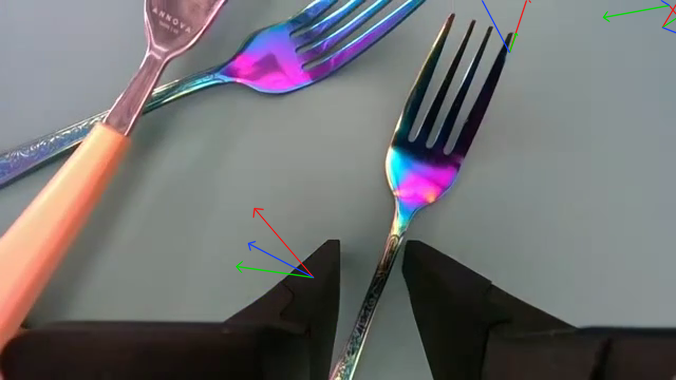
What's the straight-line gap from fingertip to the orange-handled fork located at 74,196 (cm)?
Something like 9.3 centimeters.
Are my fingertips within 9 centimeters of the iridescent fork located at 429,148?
yes
